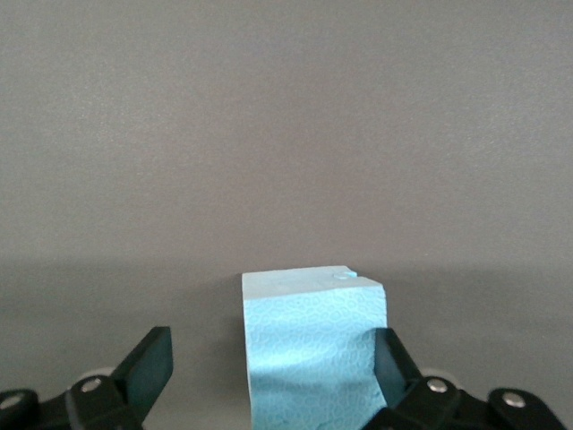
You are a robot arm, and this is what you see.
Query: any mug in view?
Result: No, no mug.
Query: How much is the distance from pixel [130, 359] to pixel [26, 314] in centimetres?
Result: 11.8 cm
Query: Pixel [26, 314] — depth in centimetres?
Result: 19.7 cm
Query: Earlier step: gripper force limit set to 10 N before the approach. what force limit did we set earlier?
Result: 10 N
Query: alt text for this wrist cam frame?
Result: A light blue, textured block sits between two black gripper fingers against a plain grey-brown background.
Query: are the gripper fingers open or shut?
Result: Open, spread apart.
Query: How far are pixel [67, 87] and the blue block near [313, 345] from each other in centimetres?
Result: 18.9 cm
